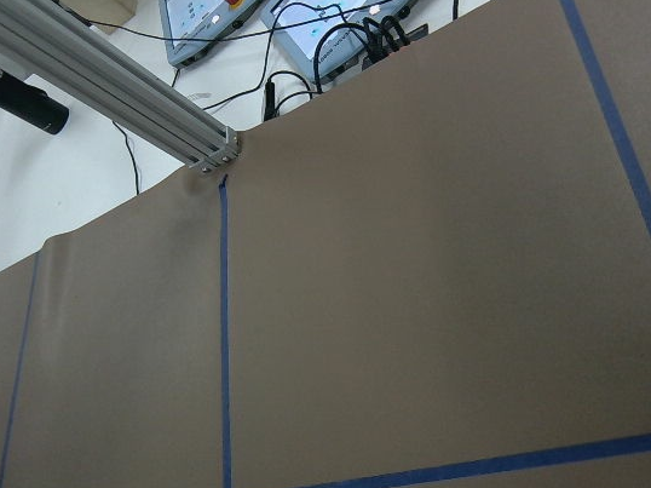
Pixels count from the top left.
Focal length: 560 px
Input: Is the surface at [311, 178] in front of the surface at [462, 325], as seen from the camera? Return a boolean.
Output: false
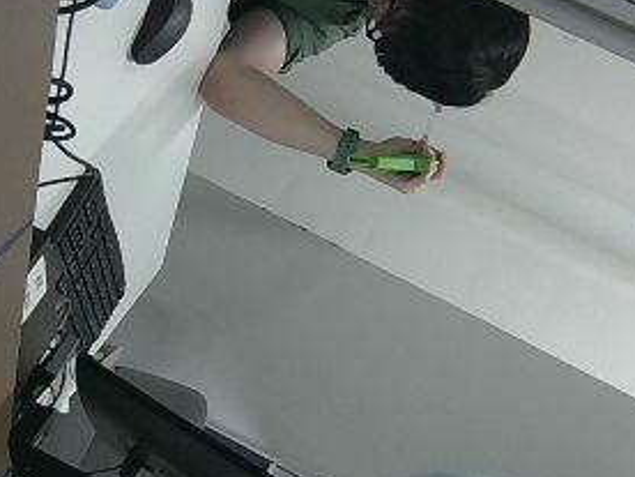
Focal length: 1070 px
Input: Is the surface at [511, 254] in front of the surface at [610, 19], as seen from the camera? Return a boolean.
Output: false
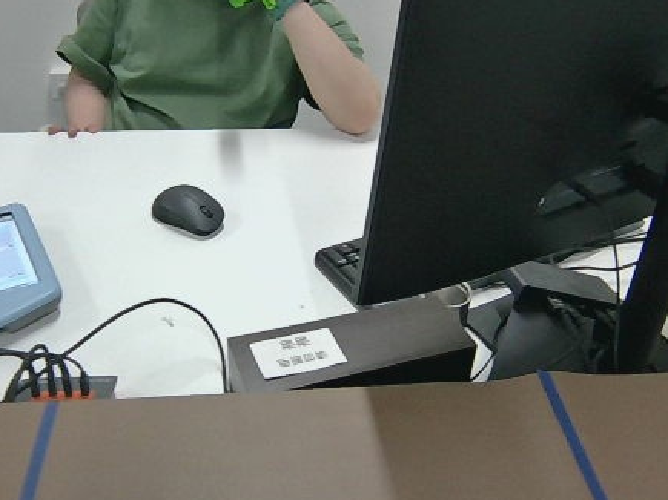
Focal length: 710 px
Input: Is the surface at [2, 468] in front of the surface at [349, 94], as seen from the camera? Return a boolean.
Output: true
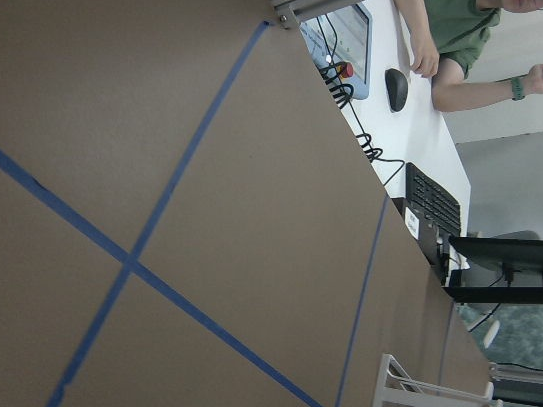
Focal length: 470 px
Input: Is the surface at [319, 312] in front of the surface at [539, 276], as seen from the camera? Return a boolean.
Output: true
